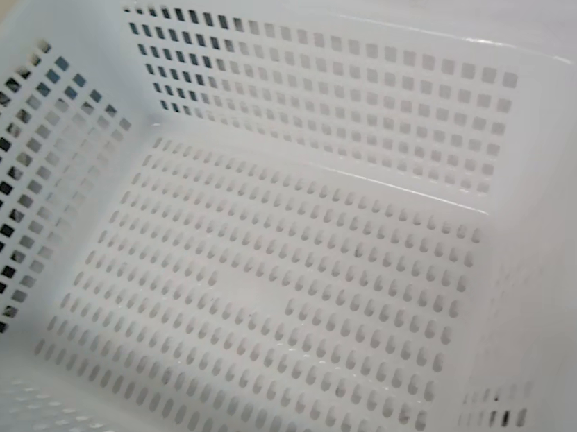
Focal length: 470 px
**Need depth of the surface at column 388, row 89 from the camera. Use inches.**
10.4 in

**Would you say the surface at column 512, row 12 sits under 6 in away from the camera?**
no

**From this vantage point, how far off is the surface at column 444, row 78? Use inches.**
9.5 in

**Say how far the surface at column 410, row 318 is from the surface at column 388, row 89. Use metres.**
0.125 m

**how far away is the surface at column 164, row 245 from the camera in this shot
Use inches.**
13.3 in

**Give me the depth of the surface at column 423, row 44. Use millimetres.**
236 mm

